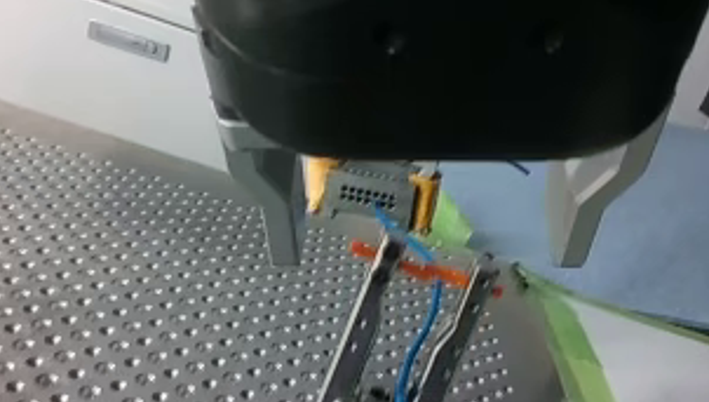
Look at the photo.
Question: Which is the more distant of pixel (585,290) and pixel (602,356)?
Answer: Pixel (585,290)

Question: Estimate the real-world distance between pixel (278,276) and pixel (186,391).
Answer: About 149 millimeters

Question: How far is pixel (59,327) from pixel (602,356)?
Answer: About 398 millimeters

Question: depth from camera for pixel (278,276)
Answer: About 500 millimeters

